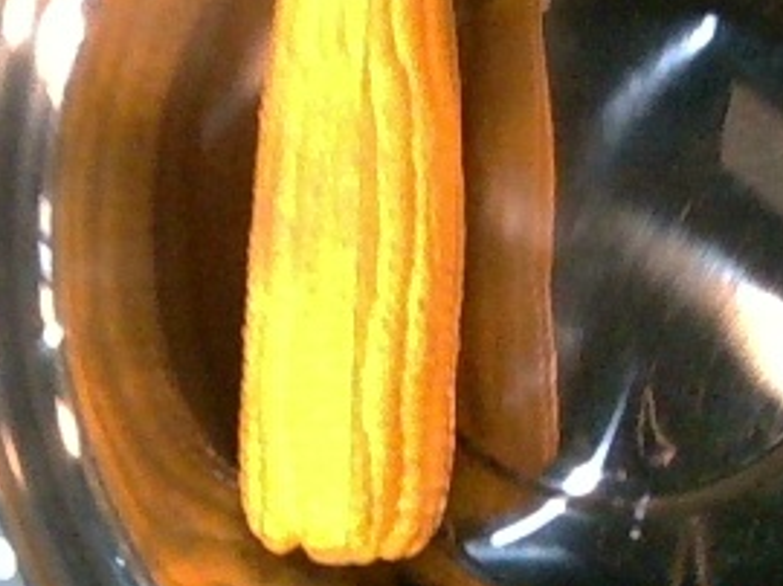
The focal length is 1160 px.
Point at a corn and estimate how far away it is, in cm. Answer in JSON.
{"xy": [358, 192], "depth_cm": 24.1}
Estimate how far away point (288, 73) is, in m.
0.249
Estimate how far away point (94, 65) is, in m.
0.267
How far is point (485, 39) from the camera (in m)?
0.290
